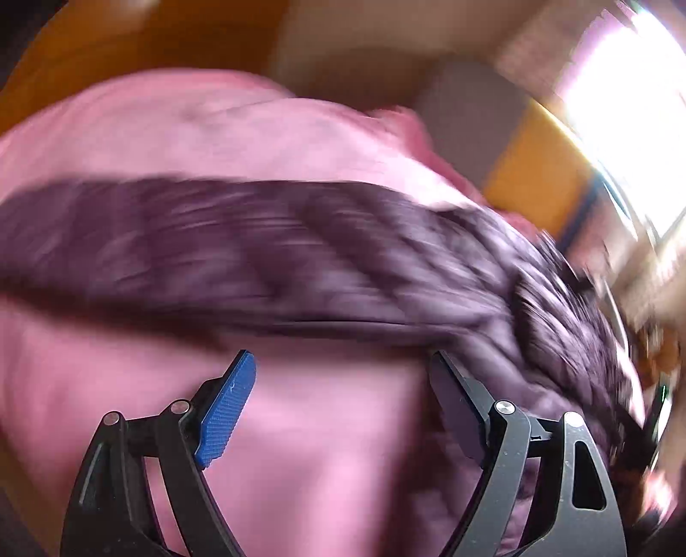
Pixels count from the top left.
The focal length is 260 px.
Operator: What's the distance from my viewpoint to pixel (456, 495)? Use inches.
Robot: 4.2 inches
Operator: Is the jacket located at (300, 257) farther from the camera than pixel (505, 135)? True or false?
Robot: False
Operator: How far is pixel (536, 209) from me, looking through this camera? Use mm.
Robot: 802 millimetres
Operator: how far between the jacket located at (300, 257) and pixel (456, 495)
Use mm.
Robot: 179 millimetres
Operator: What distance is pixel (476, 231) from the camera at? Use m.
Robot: 0.255 metres
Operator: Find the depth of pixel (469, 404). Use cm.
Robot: 7.4 centimetres
